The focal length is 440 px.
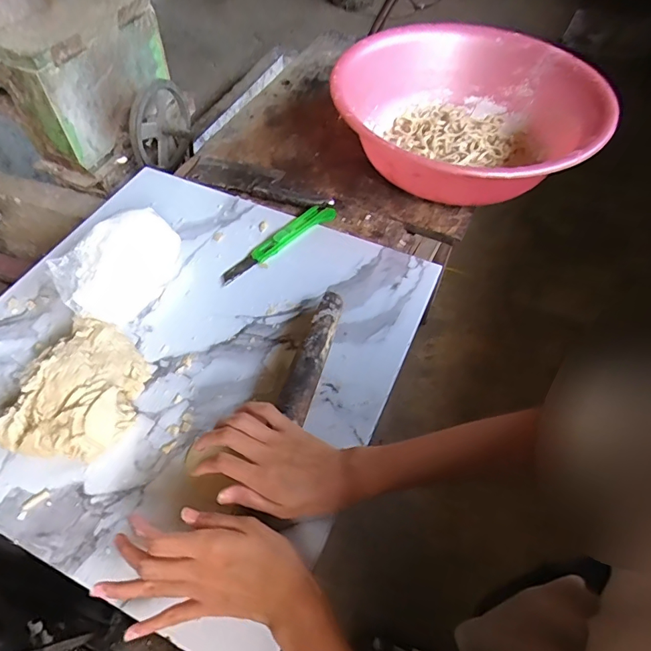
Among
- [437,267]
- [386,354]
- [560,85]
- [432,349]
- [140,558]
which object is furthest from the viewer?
[432,349]

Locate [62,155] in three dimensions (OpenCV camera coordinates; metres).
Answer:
(-0.560, -0.362, 0.941)

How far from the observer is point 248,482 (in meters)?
0.382

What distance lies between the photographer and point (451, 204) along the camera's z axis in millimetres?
664

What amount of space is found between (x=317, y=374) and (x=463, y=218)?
0.365 metres

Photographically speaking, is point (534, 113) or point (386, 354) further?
point (534, 113)

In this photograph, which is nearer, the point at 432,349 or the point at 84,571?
the point at 84,571

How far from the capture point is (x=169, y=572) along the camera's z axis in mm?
344

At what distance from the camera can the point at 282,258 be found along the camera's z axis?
59.5 centimetres

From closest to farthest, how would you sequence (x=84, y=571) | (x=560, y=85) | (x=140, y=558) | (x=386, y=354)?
1. (x=140, y=558)
2. (x=84, y=571)
3. (x=386, y=354)
4. (x=560, y=85)

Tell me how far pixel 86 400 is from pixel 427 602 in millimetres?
1131

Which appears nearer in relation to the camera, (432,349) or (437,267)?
(437,267)

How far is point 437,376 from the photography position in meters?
1.527

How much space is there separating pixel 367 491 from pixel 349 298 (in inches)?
10.15

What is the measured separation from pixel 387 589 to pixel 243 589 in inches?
40.25

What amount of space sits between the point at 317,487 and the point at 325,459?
2.5cm

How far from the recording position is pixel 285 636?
326mm

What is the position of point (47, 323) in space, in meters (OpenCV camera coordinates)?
(-0.340, -0.002, 0.539)

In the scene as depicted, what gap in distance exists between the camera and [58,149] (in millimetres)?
933

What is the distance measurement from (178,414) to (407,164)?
430mm

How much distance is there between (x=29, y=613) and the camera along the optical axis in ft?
1.833

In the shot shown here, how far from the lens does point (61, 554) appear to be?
1.314 ft

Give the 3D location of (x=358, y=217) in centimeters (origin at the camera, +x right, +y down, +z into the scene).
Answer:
(5.0, -16.5, 67.2)
